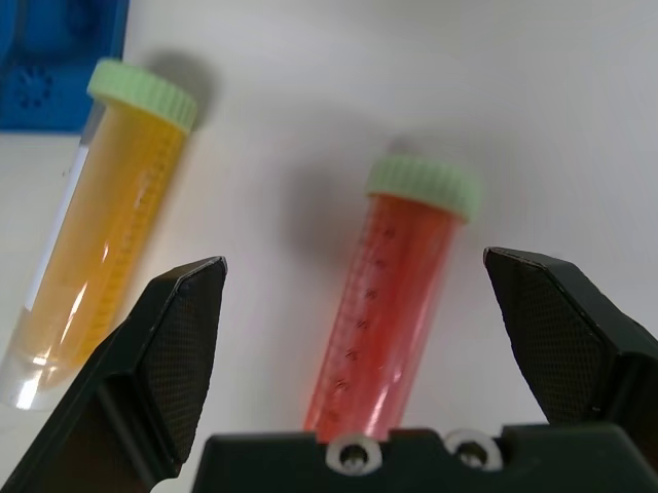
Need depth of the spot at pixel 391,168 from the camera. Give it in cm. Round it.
The depth is 12 centimeters.
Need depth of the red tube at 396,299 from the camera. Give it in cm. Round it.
The depth is 12 centimeters.
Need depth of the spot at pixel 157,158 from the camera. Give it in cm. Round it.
The depth is 14 centimeters.
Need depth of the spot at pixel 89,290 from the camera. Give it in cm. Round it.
The depth is 14 centimeters.
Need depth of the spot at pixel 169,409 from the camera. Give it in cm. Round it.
The depth is 7 centimeters.
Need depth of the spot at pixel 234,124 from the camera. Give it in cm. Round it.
The depth is 15 centimeters.
